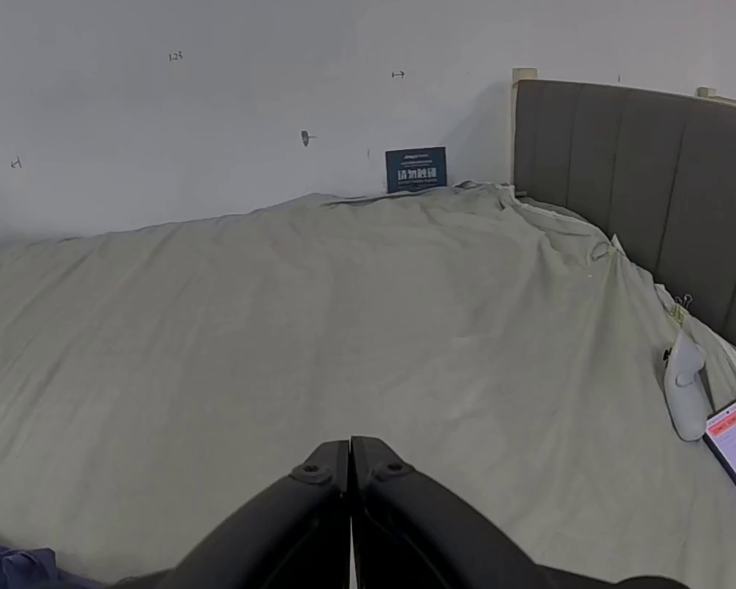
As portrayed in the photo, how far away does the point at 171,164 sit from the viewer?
3.595 ft

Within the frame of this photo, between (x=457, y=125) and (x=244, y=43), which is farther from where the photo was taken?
(x=457, y=125)

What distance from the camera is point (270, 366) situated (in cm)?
51.3

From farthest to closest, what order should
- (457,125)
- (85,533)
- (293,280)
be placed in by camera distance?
(457,125)
(293,280)
(85,533)

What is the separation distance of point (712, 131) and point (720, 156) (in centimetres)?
3.6

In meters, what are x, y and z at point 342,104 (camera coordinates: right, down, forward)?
(-0.068, -0.522, 1.076)

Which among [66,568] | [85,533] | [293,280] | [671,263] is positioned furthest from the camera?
[293,280]

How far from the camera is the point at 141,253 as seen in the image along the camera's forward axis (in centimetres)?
88.4

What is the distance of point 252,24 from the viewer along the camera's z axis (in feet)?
3.083

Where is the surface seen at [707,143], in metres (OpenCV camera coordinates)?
(0.449, -0.186, 0.409)

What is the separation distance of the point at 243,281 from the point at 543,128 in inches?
29.32

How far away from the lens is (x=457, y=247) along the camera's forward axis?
29.53 inches

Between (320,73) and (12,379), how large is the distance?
1.006 m

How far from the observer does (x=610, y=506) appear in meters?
0.303

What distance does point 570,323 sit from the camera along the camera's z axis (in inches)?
20.38

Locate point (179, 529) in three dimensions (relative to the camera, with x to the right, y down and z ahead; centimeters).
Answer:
(-16.8, 21.6, 32.0)

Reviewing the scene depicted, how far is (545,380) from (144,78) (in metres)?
1.207

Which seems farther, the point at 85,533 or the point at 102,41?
the point at 102,41

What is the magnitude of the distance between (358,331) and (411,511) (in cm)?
49.2

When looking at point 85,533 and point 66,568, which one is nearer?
point 66,568

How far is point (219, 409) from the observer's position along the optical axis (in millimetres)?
452

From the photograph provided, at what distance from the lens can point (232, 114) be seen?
1054 millimetres

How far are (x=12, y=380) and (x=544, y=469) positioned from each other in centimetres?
71.0
